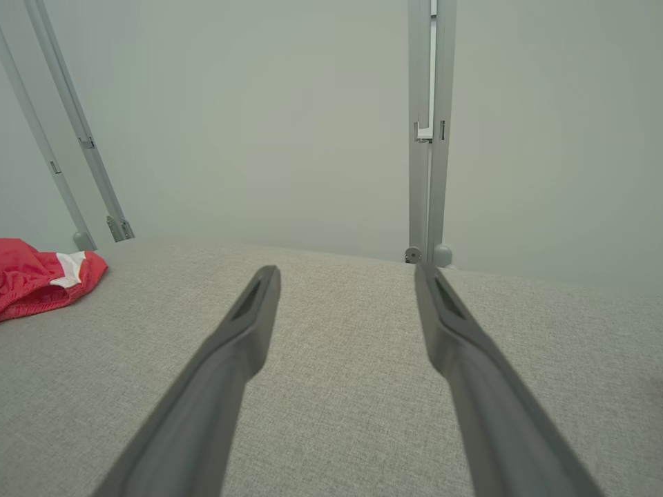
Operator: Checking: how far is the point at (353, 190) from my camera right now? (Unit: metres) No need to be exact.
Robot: 0.77 meters
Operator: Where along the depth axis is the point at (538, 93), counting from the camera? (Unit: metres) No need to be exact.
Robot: 0.55 meters
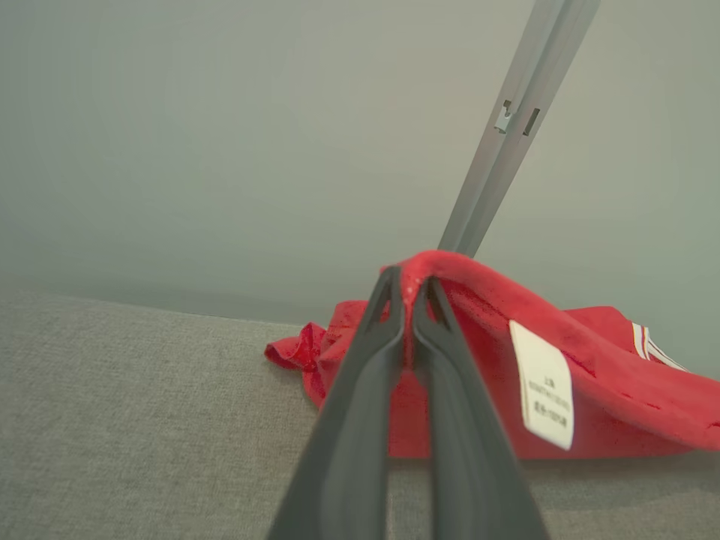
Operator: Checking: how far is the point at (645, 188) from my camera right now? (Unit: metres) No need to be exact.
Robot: 0.47 meters
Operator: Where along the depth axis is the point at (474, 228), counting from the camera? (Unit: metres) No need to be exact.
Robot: 0.51 meters
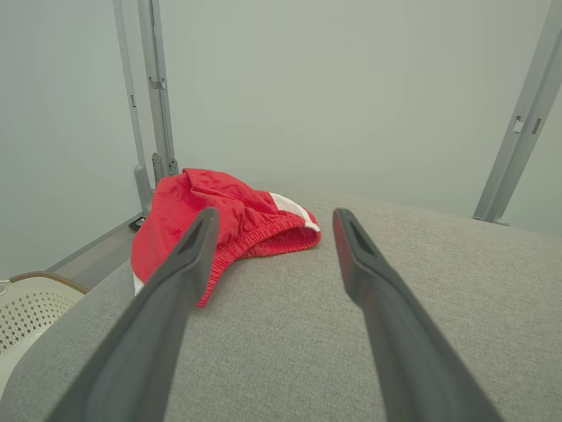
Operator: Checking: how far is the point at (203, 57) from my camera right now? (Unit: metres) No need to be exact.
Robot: 0.82 meters
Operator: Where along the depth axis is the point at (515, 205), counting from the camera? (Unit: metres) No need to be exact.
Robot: 0.74 meters
